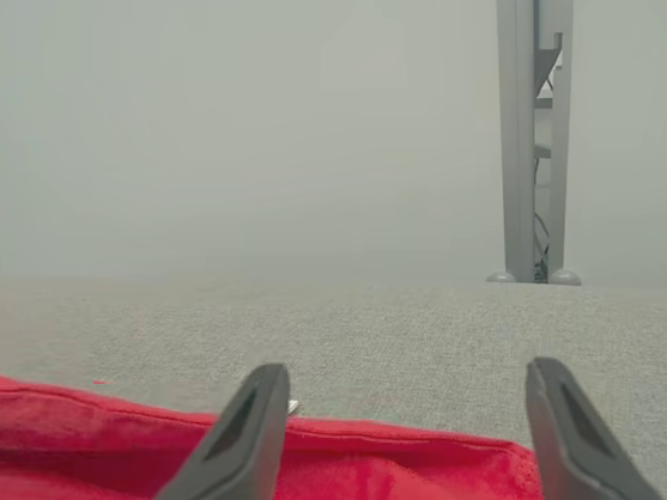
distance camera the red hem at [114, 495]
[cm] 24.7
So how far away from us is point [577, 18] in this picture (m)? 0.586
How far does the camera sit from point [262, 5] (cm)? 69.2
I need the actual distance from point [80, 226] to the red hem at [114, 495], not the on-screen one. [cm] 76.0
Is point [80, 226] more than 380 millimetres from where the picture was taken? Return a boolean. True
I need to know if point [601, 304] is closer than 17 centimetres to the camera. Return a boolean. False
